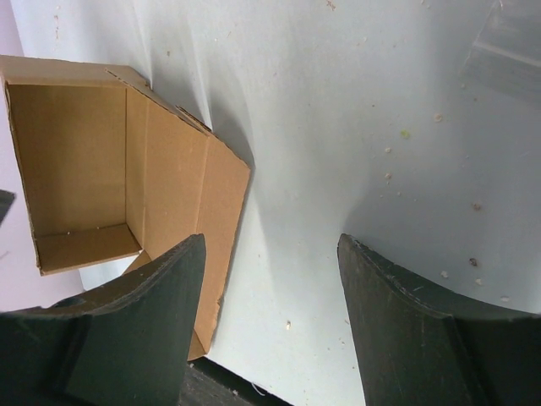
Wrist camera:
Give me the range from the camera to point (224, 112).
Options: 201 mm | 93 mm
201 mm
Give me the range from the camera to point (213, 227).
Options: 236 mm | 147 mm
236 mm
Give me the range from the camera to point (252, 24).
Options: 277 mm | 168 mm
168 mm
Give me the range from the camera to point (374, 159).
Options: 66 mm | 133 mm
133 mm
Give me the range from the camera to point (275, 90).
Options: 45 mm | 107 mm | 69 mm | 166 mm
166 mm
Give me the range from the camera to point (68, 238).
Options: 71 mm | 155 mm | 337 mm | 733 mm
337 mm
